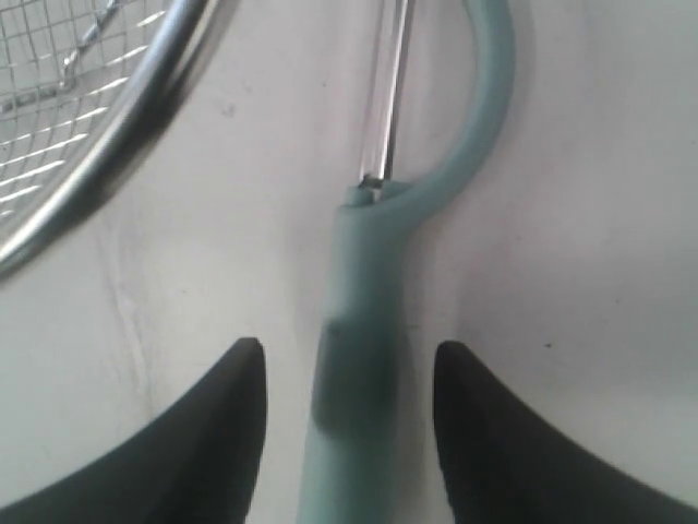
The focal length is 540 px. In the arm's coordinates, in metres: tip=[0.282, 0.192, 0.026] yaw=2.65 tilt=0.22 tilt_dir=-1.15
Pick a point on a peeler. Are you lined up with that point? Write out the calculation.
Peeler: pixel (359, 318)
Spot straight below the gripper: (355, 389)
Offset right in the image: about 0.000 m
Offset up in the image: about 0.015 m
Image right, in the arm's axes = (cos(yaw), sin(yaw)) = (cos(2.65), sin(2.65)) = (-0.882, 0.472)
Image up, in the arm's axes = (-sin(yaw), cos(yaw)) = (-0.472, -0.882)
Move = offset right * image right + offset up * image up = 0.000 * (-0.882, 0.472) + 0.015 * (-0.472, -0.882) = (-0.007, -0.013) m
Goal = tip + move = (0.282, 0.192) + (-0.007, -0.013) = (0.275, 0.179) m
Length of the move = sqrt((-0.007)^2 + (-0.013)^2) = 0.015 m
Lined up (within 0.02 m)? 0.015 < 0.02, so yes
